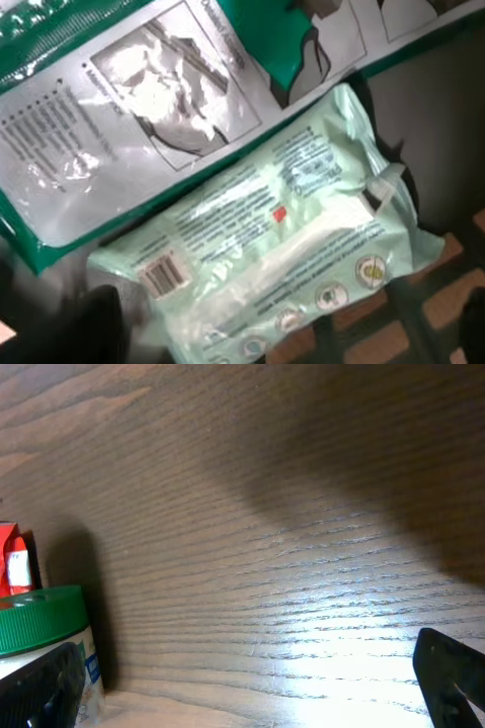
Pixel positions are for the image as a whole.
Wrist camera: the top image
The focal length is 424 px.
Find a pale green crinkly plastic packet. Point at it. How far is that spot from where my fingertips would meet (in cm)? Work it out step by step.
Where the fingertips would meet: at (285, 309), depth ≈ 9.5 cm
Pale green crinkly plastic packet: at (274, 250), depth ≈ 16.6 cm
Ahead = object depth - fingertip depth = 16.6 - 9.5 = 7.1 cm
Right of the fingertips ≈ -0.5 cm
Down from the fingertips ≈ 0.2 cm
Straight-line distance = √(ahead² + right² + down²) = √(7.1² + (-0.5)² + 0.2²) = 7.1 cm
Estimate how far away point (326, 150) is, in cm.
15.9
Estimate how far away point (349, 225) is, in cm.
16.3
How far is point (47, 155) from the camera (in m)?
0.15
